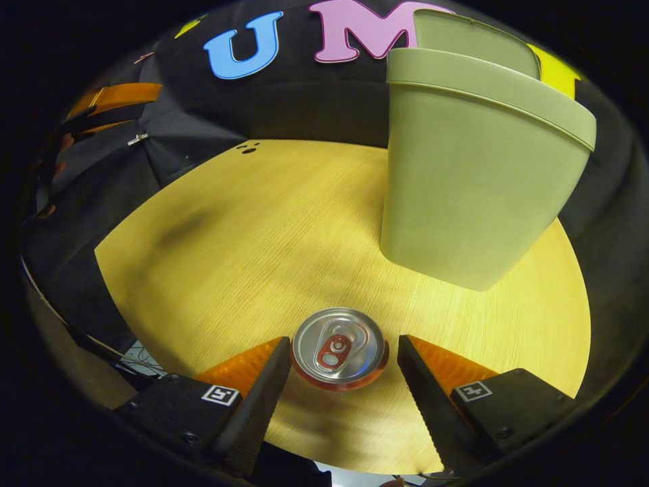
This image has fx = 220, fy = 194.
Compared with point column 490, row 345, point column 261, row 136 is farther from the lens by 545 millimeters.
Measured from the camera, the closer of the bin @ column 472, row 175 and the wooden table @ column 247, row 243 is the bin.
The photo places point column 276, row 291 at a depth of 252 millimeters.
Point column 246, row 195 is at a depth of 427 millimeters.
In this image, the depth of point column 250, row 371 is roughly 94 millimeters.
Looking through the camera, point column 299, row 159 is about 535 millimeters away.
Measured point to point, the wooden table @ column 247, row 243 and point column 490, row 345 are 362 millimeters apart.
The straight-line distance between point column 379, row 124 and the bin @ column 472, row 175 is 466 millimeters.
